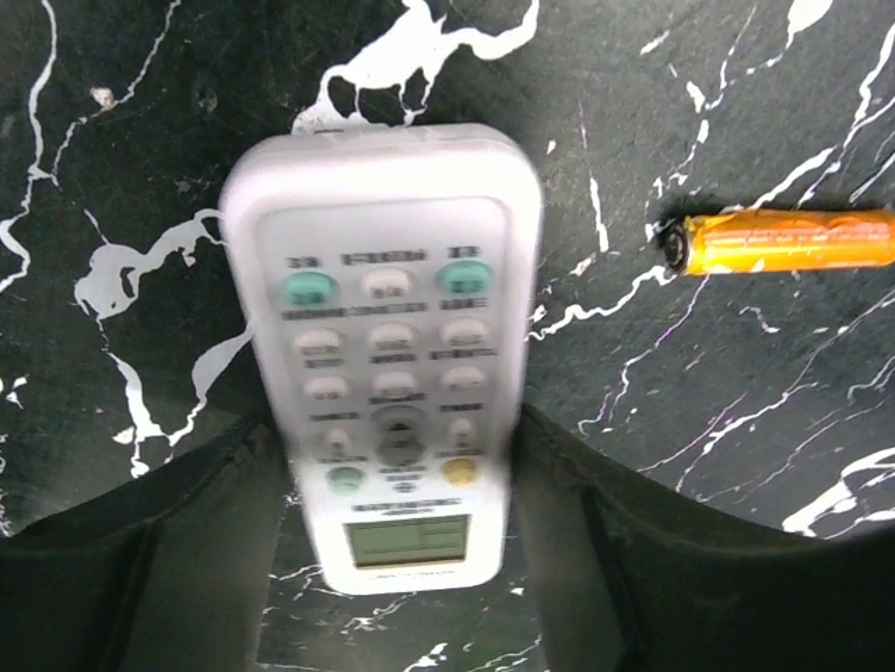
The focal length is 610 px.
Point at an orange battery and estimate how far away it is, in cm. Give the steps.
Position in the image: (789, 241)
Edges: (781, 208), (784, 270)
Apparent span = √((784 − 781)² + (270 − 208)²) = 62 px
True span ≈ 1.2 cm
Depth = focal length × true span / apparent span = 610 × 1.2 / 62 = 11.8 cm
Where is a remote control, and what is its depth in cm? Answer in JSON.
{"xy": [383, 280], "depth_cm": 9.7}
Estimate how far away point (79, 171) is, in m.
0.105
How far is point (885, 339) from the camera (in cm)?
14.4
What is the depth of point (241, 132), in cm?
10.1
